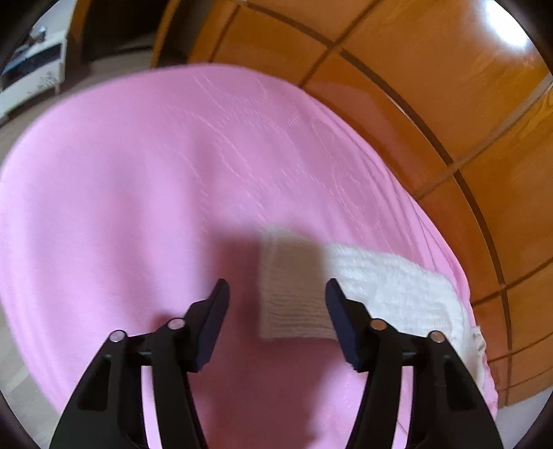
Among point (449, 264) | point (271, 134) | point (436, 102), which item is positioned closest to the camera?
point (271, 134)

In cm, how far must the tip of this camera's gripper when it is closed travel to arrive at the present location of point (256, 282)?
3.2

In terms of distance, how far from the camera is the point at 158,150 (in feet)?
0.508

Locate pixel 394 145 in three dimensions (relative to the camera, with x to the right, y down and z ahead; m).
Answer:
(0.268, -0.200, 0.402)

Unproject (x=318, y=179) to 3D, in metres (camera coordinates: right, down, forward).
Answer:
(0.052, -0.067, 0.256)

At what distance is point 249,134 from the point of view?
22.4 centimetres

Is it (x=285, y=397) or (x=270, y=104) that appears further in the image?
(x=270, y=104)

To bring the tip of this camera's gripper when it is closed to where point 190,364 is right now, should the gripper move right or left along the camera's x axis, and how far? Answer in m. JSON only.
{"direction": "left", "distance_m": 0.032}

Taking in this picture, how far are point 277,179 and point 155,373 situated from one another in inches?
7.86

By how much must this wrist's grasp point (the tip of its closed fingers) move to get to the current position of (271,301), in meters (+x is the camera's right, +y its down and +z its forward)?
(-0.003, 0.017, 0.026)

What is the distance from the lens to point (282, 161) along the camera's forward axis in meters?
0.234

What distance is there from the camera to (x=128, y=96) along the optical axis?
15.2 centimetres

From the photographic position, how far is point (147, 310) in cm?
11.0

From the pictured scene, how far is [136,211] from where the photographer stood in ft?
0.423

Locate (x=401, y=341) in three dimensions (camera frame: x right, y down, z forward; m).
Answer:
(0.049, 0.042, 0.065)

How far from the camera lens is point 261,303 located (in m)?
0.153

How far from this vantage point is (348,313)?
0.088 metres

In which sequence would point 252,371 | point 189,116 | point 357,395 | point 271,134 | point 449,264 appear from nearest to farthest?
1. point 252,371
2. point 357,395
3. point 189,116
4. point 271,134
5. point 449,264

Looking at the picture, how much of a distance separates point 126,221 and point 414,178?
1.719 ft

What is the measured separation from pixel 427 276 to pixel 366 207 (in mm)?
146

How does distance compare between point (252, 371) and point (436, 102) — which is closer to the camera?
point (252, 371)

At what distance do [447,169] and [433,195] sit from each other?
0.242 feet

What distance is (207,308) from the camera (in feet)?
0.294

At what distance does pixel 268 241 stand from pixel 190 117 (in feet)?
0.494

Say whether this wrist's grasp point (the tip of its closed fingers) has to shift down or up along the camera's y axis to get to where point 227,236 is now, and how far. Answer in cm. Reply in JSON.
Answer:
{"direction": "up", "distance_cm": 3.3}

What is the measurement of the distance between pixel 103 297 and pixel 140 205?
0.070m

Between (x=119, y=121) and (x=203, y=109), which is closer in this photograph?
(x=119, y=121)
